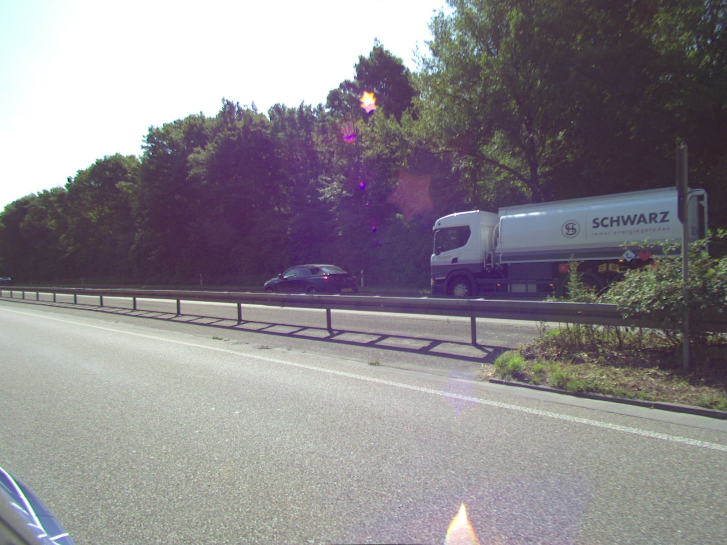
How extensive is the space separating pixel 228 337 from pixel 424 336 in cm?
517

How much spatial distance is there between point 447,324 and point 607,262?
575 cm

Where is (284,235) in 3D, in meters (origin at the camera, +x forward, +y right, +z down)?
(37.07, -6.35, -2.95)

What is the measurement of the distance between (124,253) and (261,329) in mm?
57462

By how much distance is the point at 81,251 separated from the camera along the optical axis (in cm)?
7165

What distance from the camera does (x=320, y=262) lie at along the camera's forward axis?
1319 inches

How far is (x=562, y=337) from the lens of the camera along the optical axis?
7369 mm

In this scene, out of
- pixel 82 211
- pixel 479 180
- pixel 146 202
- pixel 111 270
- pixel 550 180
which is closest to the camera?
pixel 550 180

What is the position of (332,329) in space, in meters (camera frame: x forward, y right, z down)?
(11.09, -0.74, 1.36)

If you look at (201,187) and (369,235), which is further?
(201,187)

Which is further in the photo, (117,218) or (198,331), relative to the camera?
(117,218)

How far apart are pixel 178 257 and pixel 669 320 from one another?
51.6m

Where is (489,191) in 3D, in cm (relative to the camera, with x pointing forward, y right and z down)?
(2914, 819, -513)

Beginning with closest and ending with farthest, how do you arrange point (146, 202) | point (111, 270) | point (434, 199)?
point (434, 199), point (146, 202), point (111, 270)

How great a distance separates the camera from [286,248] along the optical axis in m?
36.8

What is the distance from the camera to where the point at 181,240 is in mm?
50600

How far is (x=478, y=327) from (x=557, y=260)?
5.24 meters

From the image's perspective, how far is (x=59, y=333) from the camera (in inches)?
524

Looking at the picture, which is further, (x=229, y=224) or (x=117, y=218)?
(x=117, y=218)

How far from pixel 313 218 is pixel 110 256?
145 ft

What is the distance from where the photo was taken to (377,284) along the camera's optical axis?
1479 centimetres

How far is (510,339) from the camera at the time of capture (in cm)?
836

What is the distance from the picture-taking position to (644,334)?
7030 millimetres
